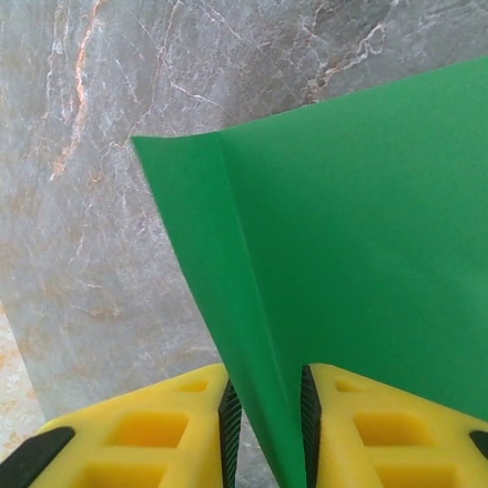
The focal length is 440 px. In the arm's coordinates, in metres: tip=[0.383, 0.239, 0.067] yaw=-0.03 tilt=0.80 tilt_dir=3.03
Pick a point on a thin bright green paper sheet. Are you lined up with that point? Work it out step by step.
Thin bright green paper sheet: pixel (348, 232)
Where the gripper would land, going straight down: (379, 304)
Offset right in the picture ≈ -0.012 m
Offset up in the picture ≈ 0.019 m
Picture right, in the arm's axes = (cos(yaw), sin(yaw)) = (cos(-0.03), sin(-0.03)) = (1.000, -0.030)
Picture up, in the arm's axes = (-sin(yaw), cos(yaw)) = (0.030, 1.000)
Move = offset right * picture right + offset up * picture up = -0.012 * (1.000, -0.030) + 0.019 * (0.030, 1.000) = (-0.011, 0.019) m
Goal = tip + move = (0.383, 0.239) + (-0.011, 0.019) = (0.372, 0.258) m
Length of the move = sqrt((-0.011)^2 + 0.019^2) = 0.022 m
Lined up (within 0.02 m)? 0.022 >= 0.02, so no
